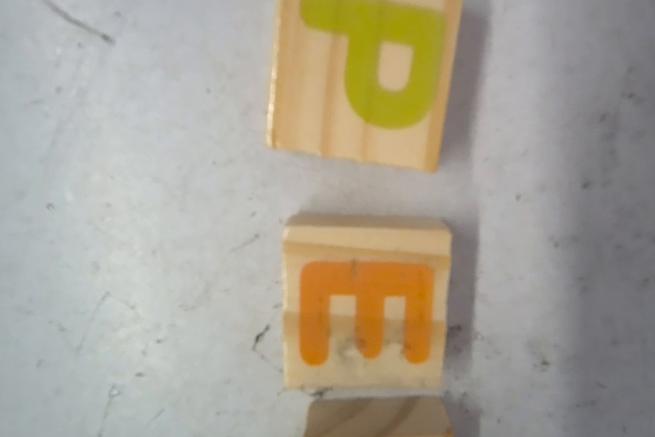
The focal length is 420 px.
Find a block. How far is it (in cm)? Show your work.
Position in the image: (369, 12)
Opposite edges: (274, 43), (451, 69)
Apparent span = sqrt((451 - 274)^2 + (69 - 43)^2) = 179 px
Actual span: about 2.9 cm
Distance = focal length * actual span / apparent span = 420 * 2.9 / 179 = 6.8 cm
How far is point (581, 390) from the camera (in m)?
0.097
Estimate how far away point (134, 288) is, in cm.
8.8
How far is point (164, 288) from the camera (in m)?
0.088
